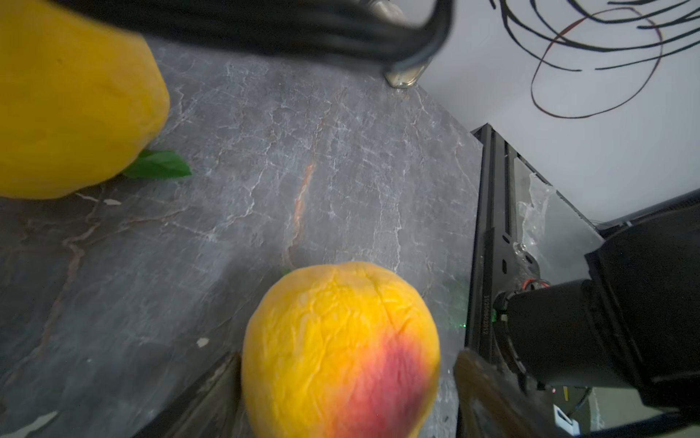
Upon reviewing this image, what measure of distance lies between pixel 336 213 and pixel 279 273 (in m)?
0.06

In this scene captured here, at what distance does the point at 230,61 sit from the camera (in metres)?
0.19

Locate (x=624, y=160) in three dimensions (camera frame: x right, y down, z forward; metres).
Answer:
(0.402, -0.083, 0.354)

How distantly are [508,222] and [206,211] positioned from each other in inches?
11.99

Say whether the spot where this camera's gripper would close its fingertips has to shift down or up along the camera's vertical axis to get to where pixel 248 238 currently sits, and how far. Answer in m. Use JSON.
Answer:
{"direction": "up", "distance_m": 0.041}

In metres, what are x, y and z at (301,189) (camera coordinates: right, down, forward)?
(-0.033, -0.021, 0.175)

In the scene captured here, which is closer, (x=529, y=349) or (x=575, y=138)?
(x=529, y=349)

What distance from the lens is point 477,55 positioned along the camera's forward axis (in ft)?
1.11

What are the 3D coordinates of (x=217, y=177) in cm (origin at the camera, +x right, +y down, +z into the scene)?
(-7.9, -2.5, 14.9)

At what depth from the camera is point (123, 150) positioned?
0.10 meters

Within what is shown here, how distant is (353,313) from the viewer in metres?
0.08

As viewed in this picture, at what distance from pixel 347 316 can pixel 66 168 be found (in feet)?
0.36

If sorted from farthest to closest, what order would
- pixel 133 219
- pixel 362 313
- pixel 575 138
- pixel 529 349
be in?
pixel 575 138 → pixel 529 349 → pixel 133 219 → pixel 362 313

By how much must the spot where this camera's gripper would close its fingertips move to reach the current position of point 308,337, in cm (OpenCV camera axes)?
(-1.2, -1.7, -2.0)

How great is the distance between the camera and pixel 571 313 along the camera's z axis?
0.519 ft

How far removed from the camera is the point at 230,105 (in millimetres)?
175

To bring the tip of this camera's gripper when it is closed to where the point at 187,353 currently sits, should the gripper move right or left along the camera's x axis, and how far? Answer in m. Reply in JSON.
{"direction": "left", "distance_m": 0.072}

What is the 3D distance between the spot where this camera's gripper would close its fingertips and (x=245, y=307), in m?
0.06

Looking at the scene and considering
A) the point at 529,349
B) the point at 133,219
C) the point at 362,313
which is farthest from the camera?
the point at 529,349

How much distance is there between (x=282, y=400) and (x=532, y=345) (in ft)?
0.61

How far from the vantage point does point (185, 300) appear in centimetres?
11.7

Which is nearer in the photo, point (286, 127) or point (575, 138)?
point (286, 127)

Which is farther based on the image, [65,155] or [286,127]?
[286,127]

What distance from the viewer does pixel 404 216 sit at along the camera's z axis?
8.43 inches

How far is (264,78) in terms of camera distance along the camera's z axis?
0.20 meters

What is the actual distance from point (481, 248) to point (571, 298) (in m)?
0.09

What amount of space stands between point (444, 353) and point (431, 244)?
81 mm
